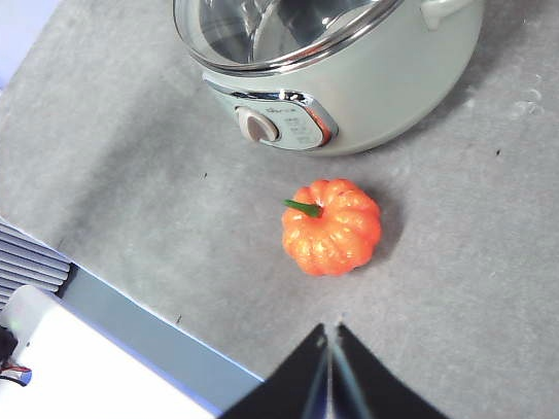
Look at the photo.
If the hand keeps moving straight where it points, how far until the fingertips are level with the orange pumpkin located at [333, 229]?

about 22.8 centimetres

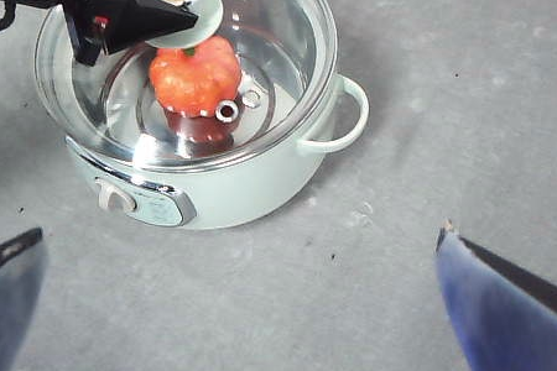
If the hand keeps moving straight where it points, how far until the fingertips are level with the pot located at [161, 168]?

about 25.2 centimetres

